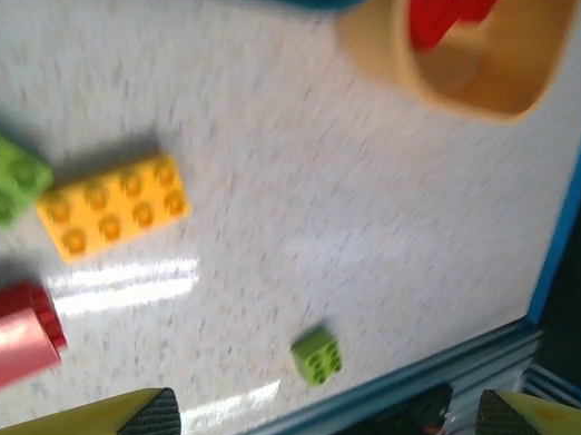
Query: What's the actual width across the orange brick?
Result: roughly 34 millimeters
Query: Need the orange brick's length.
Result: close to 63 millimeters
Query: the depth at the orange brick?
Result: I'd estimate 199 millimeters.
